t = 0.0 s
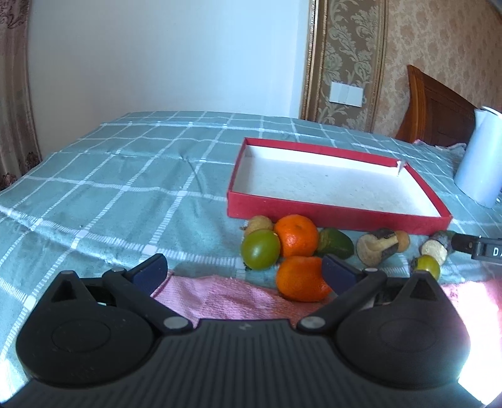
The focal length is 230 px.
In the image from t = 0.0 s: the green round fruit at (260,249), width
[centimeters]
About 3.3 cm

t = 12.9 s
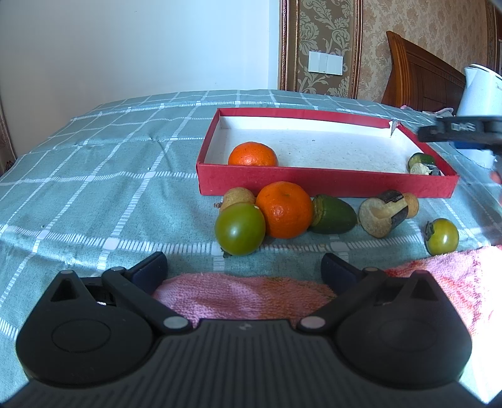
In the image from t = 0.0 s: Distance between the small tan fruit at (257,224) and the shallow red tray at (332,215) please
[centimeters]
About 8.7 cm

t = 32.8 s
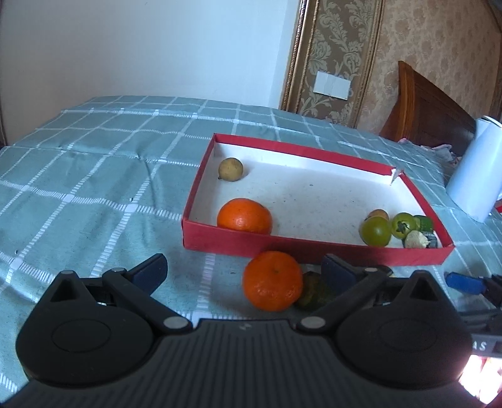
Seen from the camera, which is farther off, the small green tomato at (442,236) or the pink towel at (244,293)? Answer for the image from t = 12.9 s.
The small green tomato

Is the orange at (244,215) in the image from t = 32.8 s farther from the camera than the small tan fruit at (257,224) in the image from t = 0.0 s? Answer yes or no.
No

